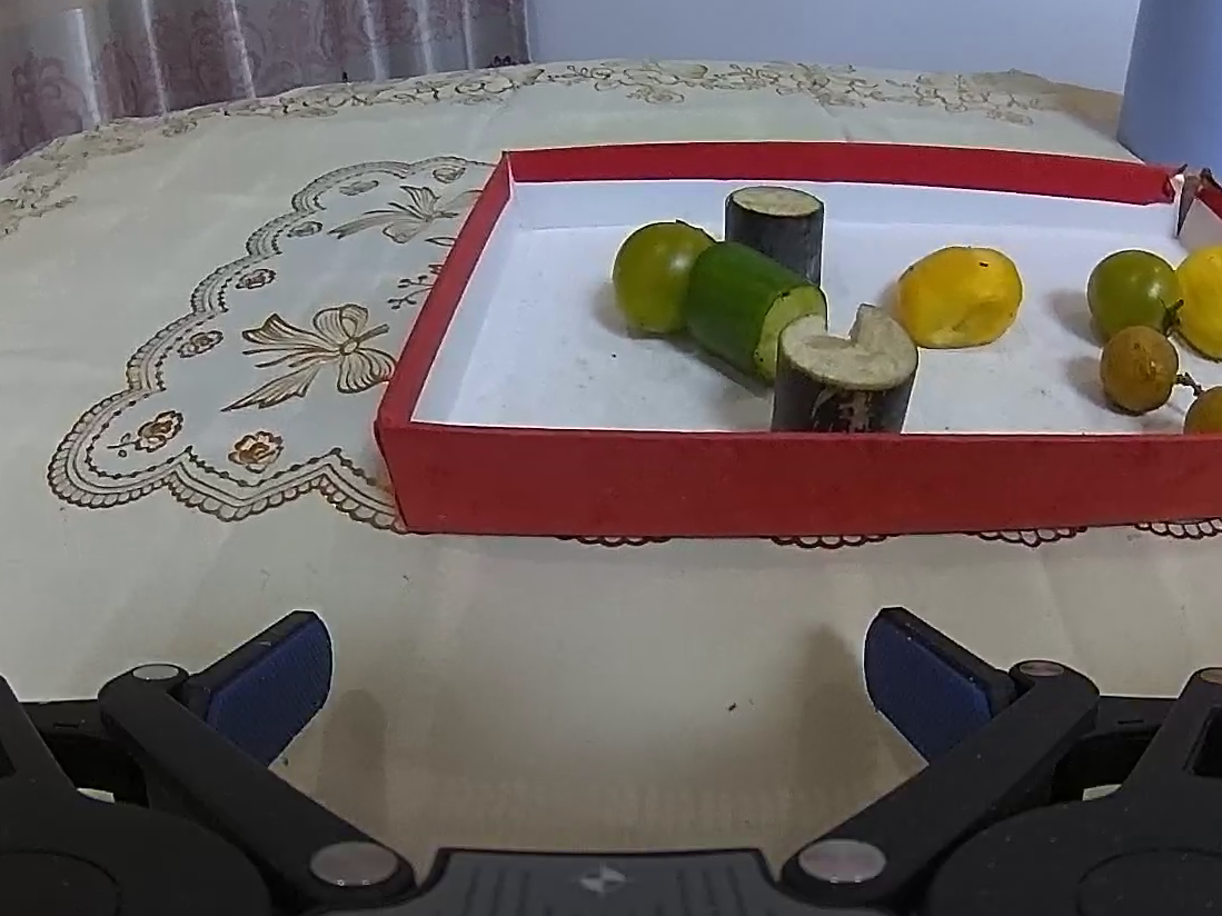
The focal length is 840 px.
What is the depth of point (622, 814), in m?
0.139
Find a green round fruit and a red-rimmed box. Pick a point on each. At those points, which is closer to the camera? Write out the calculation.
Green round fruit: at (653, 264), depth ≈ 24.9 cm
Red-rimmed box: at (517, 435), depth ≈ 18.0 cm
Compare the depths: 18.0 < 24.9
Closer: red-rimmed box
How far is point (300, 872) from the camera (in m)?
0.058
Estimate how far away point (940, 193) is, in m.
0.325
